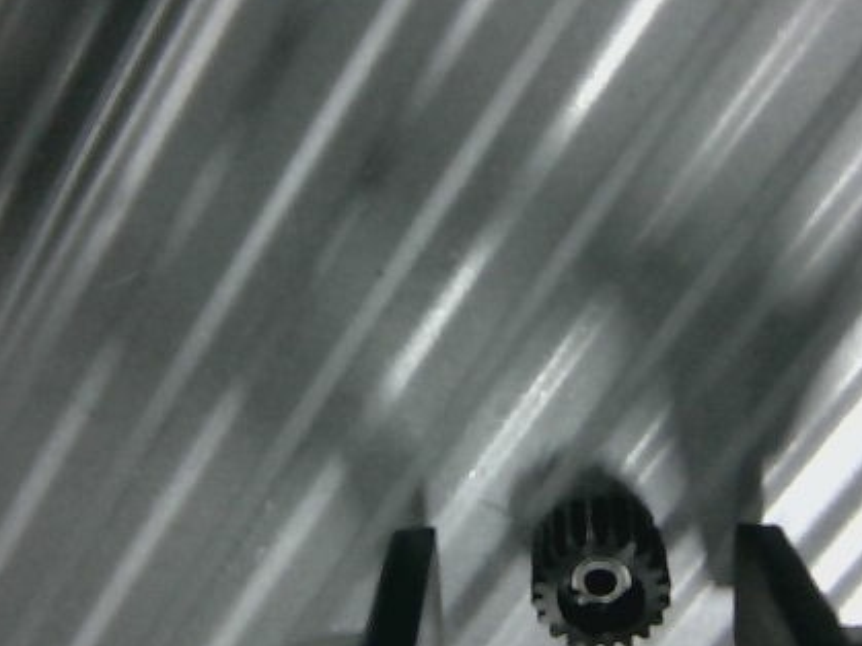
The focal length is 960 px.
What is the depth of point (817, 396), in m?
0.149
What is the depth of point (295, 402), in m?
0.152
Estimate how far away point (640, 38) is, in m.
0.136
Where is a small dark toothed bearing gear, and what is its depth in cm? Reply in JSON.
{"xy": [599, 554], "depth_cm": 14.3}
